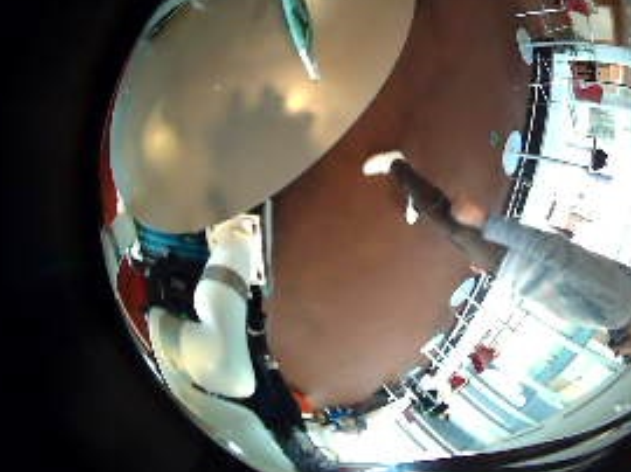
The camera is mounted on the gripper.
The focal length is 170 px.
Prompt: quick q: point 307,302 under 0.69 metres from the cam?
Response: Nope

Prompt: Please tell me the depth of point 449,302 as seen from the camera.
Response: 2.21 metres

Prompt: What depth would a depth sensor at the camera report for point 321,281?
Response: 1.48 metres

Prompt: Is it point 440,241 or point 295,110 that's closer to the camera?
Response: Point 295,110

Prompt: What's the range from the camera to point 538,148?
Response: 0.74 metres

